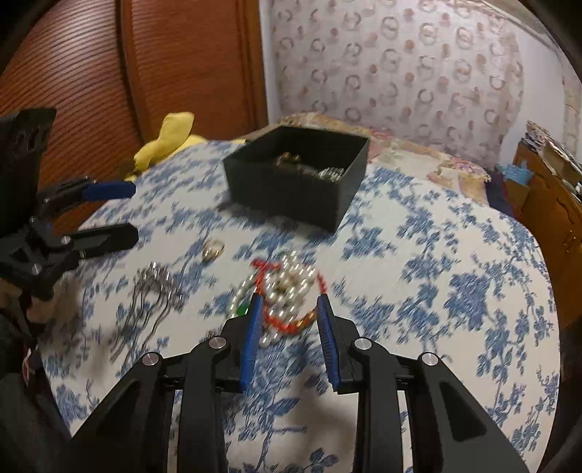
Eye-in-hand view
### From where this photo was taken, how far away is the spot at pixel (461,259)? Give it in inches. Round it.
The depth is 7in.

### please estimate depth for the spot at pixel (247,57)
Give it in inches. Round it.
37in or so.

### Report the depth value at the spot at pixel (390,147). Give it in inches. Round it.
Estimated at 41in.

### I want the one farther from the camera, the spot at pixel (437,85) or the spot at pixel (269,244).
The spot at pixel (437,85) is more distant.

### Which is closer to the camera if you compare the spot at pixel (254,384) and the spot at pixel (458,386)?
The spot at pixel (458,386).

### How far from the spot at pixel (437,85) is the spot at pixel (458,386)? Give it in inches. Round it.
That's roughly 82in.

